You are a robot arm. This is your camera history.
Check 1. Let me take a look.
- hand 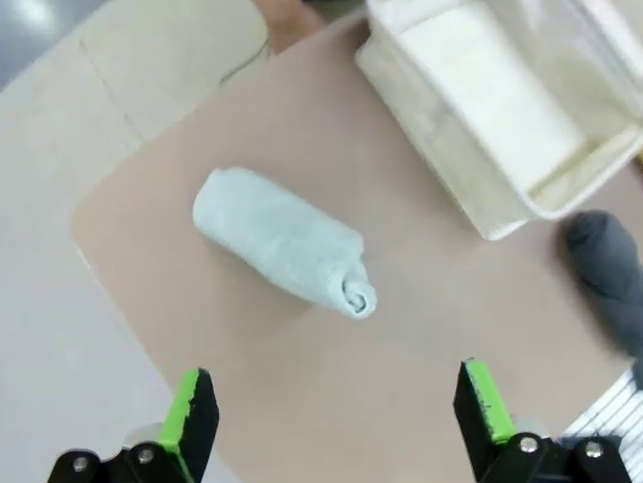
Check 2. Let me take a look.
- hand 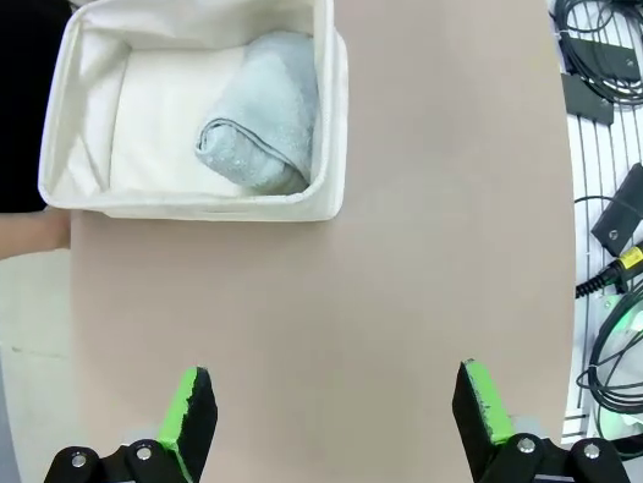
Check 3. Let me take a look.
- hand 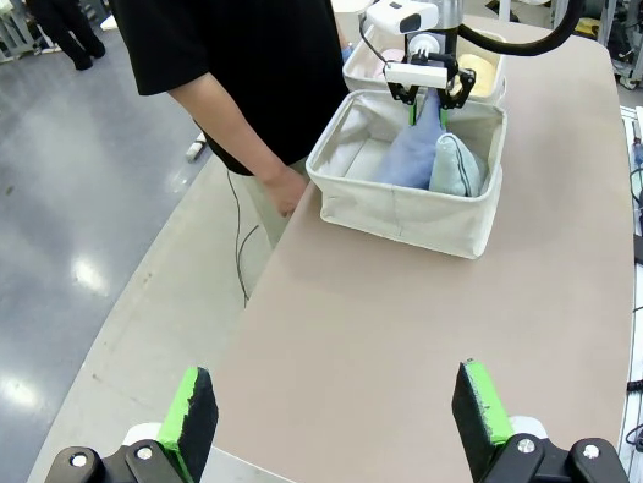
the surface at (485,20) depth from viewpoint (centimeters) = 105.1
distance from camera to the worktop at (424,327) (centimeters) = 61.8
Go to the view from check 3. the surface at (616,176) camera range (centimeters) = 70.6
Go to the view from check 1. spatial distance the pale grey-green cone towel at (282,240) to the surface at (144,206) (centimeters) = 22.0
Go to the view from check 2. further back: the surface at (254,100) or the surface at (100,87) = surface at (100,87)
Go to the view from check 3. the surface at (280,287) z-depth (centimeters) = 69.2
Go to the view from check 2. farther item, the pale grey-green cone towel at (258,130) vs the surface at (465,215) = surface at (465,215)
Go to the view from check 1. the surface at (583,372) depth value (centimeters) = 48.5
